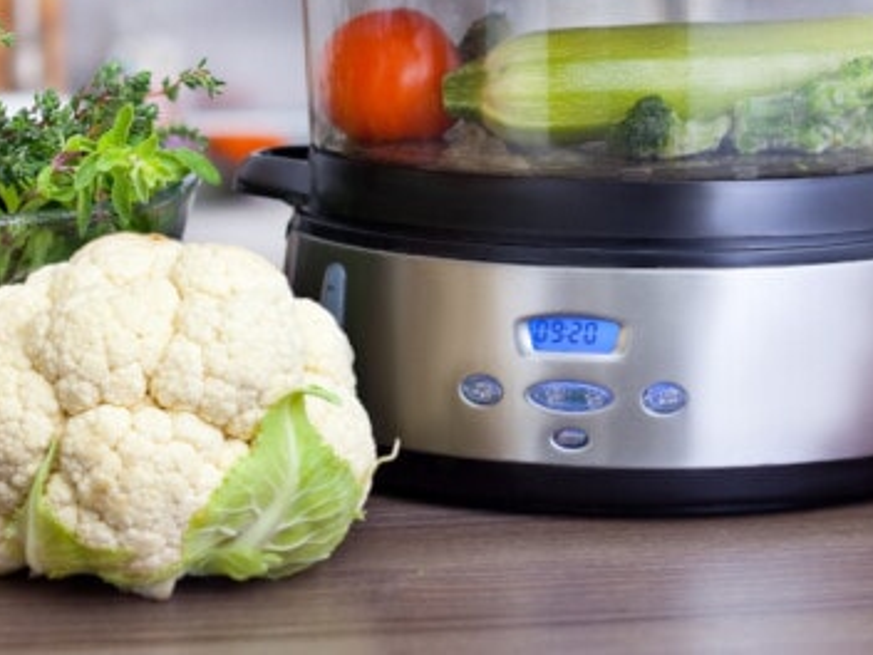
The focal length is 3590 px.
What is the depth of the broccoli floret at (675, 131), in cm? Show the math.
Endpoints: (620, 121), (718, 148)
True span ≈ 3.5 cm
Span in the image = √((718 − 620)² + (148 − 121)²) = 102 px
Distance from the camera = focal length × true span / span in the image = 3590 × 3.5 / 102 = 123.2 cm
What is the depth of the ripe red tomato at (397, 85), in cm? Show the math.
Endpoints: (389, 8), (389, 146)
True span ≈ 4.9 cm
Span in the image = 146 − 8 = 138 px
Distance from the camera = focal length × true span / span in the image = 3590 × 4.9 / 138 = 127.5 cm
